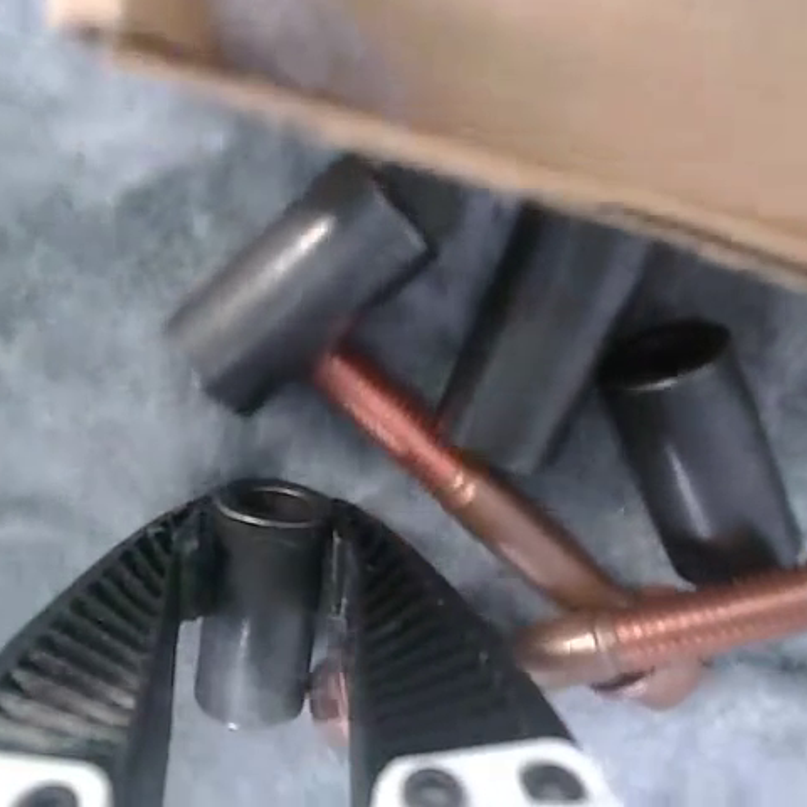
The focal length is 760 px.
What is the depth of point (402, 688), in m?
0.087
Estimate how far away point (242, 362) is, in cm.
12.5
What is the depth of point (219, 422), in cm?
14.1
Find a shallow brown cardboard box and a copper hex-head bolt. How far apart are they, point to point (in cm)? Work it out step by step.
Shallow brown cardboard box: pixel (676, 118), depth ≈ 12.6 cm
Copper hex-head bolt: pixel (688, 626), depth ≈ 12.4 cm
Difference across the image ≈ 8.3 cm
Depth difference = 12.6 - 12.4 = 0.2 cm
Straight-line distance = √(difference across the image² + depth difference²) = √(8.3² + 0.2²) = 8.3 cm
